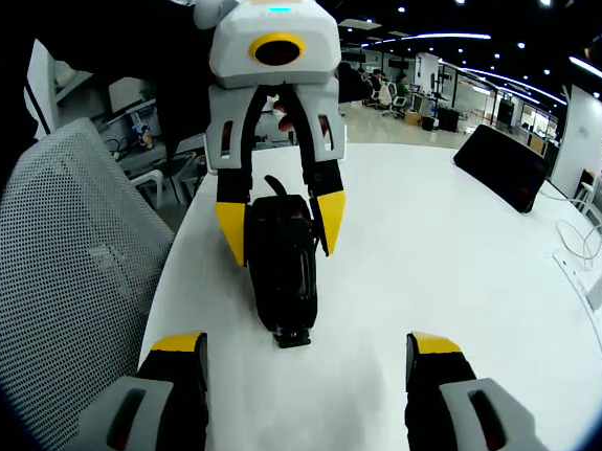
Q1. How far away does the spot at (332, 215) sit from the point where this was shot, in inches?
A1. The spot at (332, 215) sits about 6.0 inches away.

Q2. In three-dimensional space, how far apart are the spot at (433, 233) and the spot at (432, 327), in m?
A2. I get 0.131 metres.

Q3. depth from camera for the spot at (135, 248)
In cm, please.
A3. That's 20.0 centimetres.

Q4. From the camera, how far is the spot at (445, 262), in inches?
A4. 8.1 inches.

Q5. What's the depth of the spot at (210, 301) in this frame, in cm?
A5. 18.2 centimetres.

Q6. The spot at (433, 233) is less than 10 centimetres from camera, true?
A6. No

